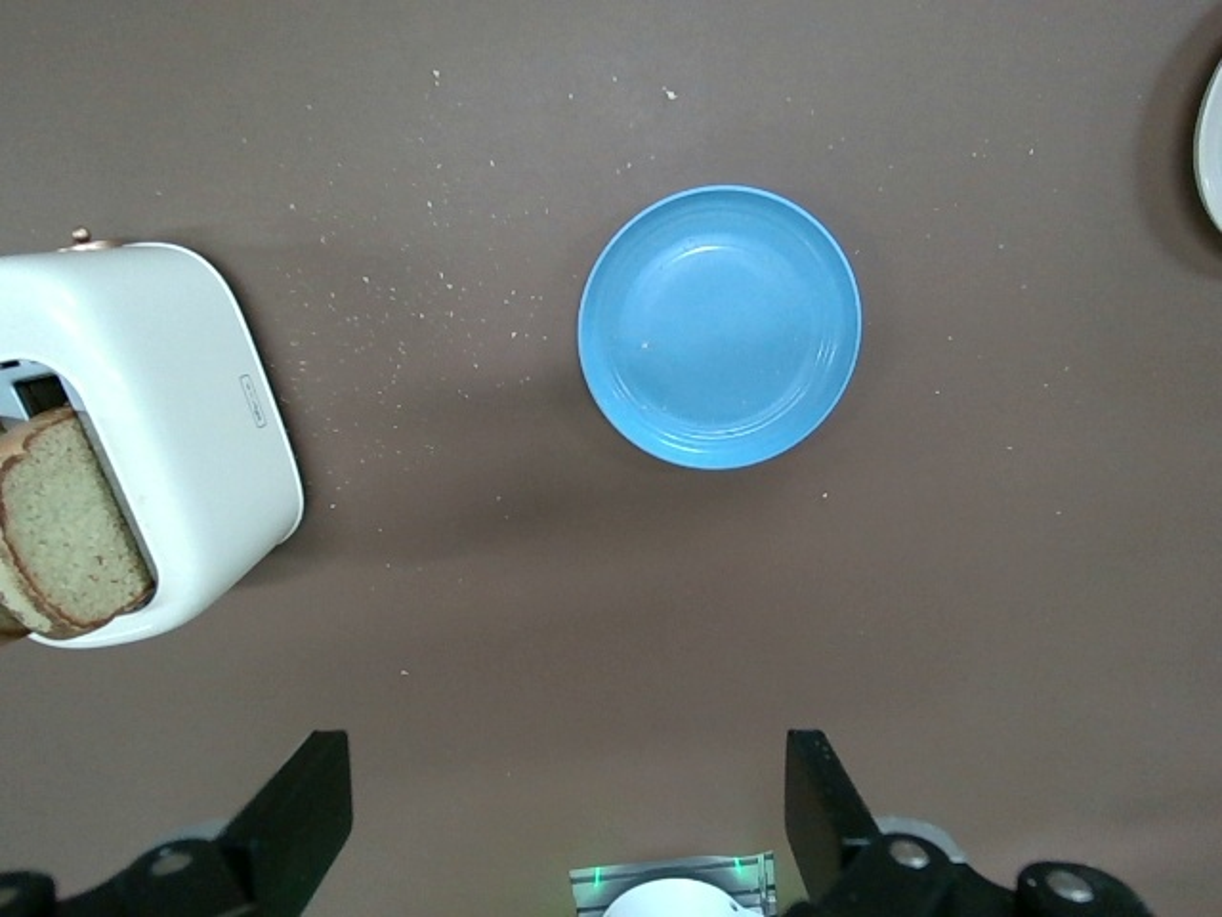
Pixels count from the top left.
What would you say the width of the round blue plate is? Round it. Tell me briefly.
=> I'd estimate 20 centimeters.
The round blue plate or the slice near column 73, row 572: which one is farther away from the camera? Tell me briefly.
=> The round blue plate is further away.
